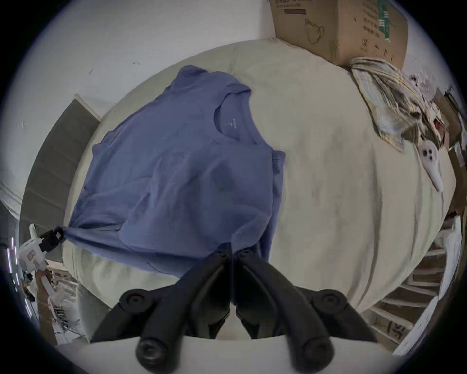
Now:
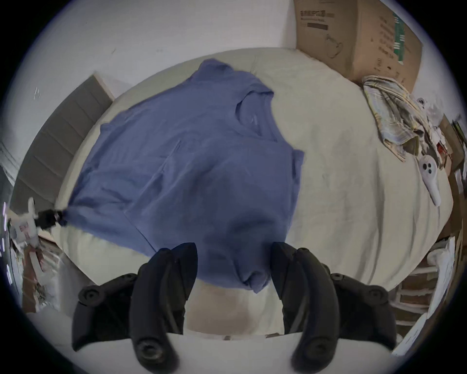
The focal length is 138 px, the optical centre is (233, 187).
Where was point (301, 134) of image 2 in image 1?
[285, 142]
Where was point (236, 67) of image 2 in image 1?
[212, 70]
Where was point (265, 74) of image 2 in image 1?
[244, 73]
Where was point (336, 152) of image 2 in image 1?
[326, 159]
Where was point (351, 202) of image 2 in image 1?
[344, 217]
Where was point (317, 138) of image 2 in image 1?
[304, 144]
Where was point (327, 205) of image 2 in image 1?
[316, 225]
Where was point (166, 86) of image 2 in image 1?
[146, 100]
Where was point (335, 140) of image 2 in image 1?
[325, 144]
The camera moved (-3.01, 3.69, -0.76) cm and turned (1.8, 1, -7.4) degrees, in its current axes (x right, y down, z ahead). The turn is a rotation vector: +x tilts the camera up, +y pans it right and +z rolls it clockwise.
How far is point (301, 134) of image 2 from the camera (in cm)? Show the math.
In image 1: (285, 142)
Lens distortion: too large to triangulate
Depth by eye ≈ 19.5 cm
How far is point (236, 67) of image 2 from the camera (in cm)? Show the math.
In image 1: (212, 70)
Lens distortion: too large to triangulate
Depth by eye ≈ 37.4 cm
